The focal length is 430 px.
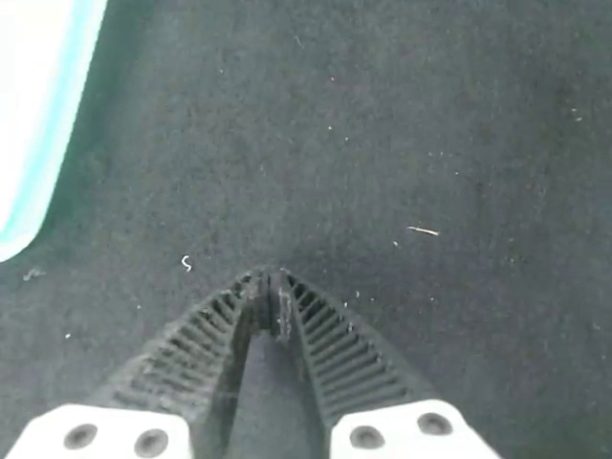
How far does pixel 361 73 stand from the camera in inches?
5.67

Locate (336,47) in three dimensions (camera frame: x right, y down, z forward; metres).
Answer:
(0.012, -0.058, 0.144)

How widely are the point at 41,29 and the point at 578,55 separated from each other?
0.176 metres

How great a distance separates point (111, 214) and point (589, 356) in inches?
6.31

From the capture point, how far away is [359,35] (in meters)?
0.145

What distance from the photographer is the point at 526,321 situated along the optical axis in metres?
0.141

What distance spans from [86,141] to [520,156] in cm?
14.0

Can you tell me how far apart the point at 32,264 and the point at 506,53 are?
0.168m

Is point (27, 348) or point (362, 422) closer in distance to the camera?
point (362, 422)

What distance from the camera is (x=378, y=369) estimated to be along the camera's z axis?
9.1cm

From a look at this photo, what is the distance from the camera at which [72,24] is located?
0.138 meters

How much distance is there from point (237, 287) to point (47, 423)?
0.055 metres

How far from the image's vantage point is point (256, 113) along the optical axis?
142 mm

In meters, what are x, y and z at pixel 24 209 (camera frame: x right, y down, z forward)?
(-0.085, -0.004, 0.135)

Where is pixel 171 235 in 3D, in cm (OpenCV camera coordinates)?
(-4.1, 0.4, 13.9)

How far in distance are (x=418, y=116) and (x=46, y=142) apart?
4.67 inches

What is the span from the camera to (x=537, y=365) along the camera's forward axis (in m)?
0.140

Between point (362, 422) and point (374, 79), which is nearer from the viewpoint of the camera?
point (362, 422)

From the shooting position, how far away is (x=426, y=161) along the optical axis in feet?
0.467

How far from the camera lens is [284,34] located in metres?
0.144

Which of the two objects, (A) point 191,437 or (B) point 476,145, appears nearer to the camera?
(A) point 191,437
